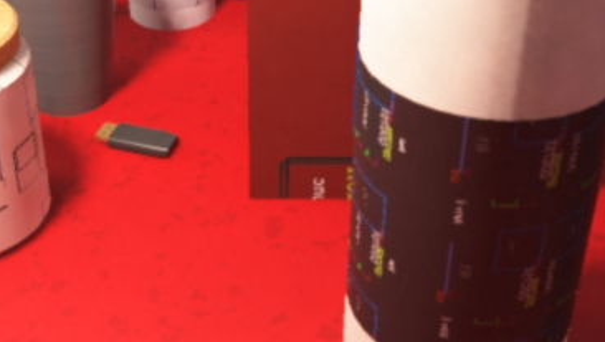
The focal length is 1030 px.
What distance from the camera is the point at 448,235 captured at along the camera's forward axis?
36.2 cm

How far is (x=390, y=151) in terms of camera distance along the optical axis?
35.7 cm

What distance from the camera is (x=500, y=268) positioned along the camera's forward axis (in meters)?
0.37

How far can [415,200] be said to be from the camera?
36.0 cm

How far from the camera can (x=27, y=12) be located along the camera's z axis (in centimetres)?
55.5

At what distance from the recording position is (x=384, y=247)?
1.254 ft

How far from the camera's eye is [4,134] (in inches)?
18.33

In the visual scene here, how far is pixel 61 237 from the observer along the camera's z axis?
1.693ft

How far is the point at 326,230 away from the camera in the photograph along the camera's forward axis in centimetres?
52.7
